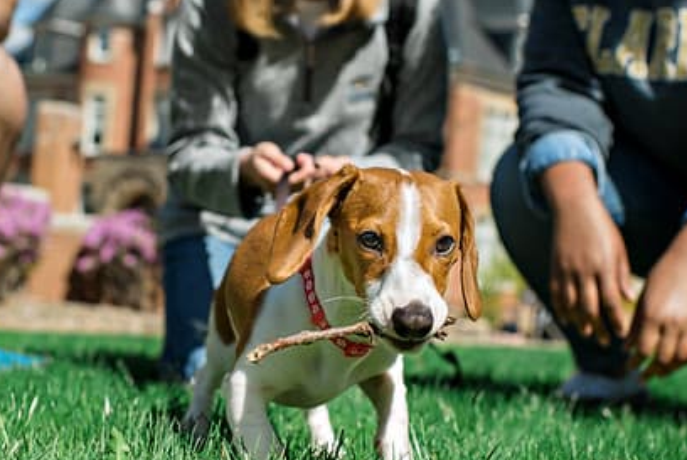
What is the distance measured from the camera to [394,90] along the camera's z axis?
13.0ft

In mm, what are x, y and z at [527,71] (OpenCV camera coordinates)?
(712, -612, 4070)

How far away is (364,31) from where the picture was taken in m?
3.93

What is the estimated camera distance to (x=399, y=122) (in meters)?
3.97

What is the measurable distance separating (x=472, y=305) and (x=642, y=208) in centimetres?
203

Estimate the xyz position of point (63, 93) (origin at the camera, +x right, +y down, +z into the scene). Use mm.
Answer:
(-10280, -5001, 37876)

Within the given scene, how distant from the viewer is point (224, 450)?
85.2 inches

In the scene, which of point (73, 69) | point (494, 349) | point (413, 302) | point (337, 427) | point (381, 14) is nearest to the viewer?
point (413, 302)

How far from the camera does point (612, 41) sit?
3959 millimetres

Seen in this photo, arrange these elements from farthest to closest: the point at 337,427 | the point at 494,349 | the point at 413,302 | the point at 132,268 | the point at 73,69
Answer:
the point at 73,69 → the point at 132,268 → the point at 494,349 → the point at 337,427 → the point at 413,302

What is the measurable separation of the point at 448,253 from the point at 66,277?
18442 millimetres

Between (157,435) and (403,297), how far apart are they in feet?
2.49

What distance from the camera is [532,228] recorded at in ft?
12.9

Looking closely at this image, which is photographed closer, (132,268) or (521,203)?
(521,203)

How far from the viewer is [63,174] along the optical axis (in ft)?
95.6

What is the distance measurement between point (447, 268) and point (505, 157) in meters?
2.20

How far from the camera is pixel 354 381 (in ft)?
7.59

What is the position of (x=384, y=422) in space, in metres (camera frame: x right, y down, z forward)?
(0.09, 0.44, 2.39)

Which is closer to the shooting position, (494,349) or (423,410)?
(423,410)

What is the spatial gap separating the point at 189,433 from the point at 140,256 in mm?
17017

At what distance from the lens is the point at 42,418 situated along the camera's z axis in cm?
250

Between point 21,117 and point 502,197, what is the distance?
1.94 metres

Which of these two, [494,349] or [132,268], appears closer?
[494,349]
